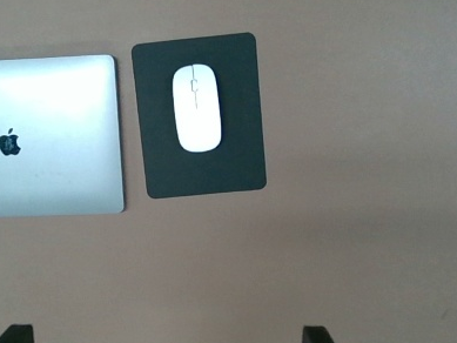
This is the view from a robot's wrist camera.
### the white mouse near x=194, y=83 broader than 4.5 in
no

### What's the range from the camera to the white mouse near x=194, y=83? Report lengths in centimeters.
59.0 cm

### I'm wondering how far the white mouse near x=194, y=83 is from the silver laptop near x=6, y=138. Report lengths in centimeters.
26.5 cm

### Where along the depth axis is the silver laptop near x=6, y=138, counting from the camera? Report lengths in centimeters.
61.6 cm

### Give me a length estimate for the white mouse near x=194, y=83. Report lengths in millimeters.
115 mm

